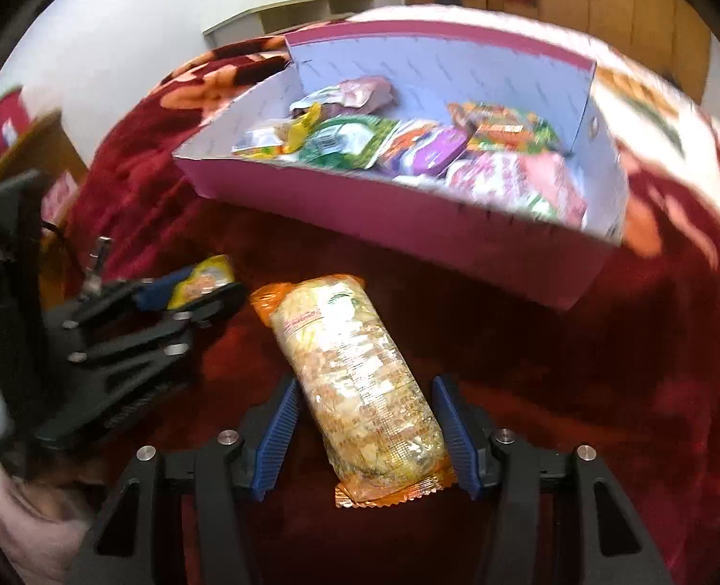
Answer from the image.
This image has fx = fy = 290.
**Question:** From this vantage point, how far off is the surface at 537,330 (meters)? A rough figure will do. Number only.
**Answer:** 0.11

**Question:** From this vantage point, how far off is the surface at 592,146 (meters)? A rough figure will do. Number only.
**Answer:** 0.13

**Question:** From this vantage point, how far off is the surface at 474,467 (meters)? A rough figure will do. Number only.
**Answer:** 0.06

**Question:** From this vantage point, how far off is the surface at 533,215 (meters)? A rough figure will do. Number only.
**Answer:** 0.08

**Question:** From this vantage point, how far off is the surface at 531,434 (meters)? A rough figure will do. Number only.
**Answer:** 0.09

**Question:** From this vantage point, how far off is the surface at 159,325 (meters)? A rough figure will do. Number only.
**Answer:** 0.12

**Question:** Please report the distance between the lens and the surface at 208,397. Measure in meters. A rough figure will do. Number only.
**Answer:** 0.13

